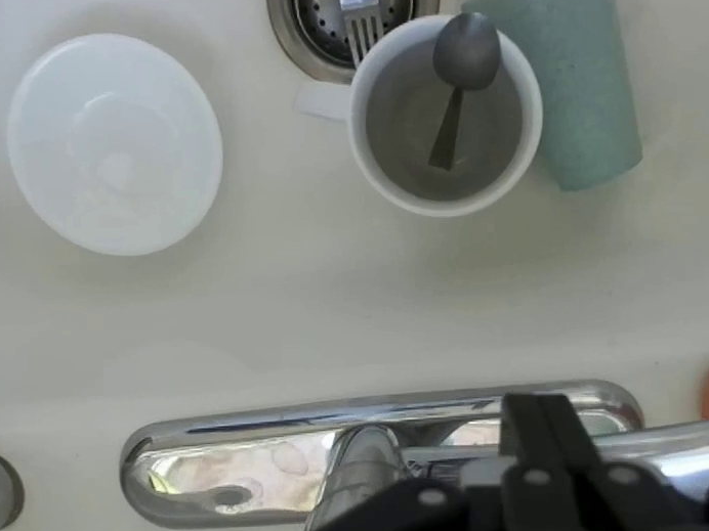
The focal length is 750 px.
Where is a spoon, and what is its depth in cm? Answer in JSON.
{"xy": [465, 53], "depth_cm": 37.8}
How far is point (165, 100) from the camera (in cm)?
49.0
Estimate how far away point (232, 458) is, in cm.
36.5
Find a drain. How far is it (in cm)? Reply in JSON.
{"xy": [305, 44], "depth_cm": 51.1}
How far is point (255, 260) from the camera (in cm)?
52.8
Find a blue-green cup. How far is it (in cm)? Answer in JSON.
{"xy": [578, 90], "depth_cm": 44.2}
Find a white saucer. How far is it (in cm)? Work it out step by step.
Position in the image: (116, 146)
Opposite edges: (21, 192), (207, 99)
Size in the image = √((207 - 21)² + (192 - 99)²) = 208 px
True size ≈ 13.7 cm
Depth = focal length × true size / size in the image = 750 × 13.7 / 208 = 49.4 cm
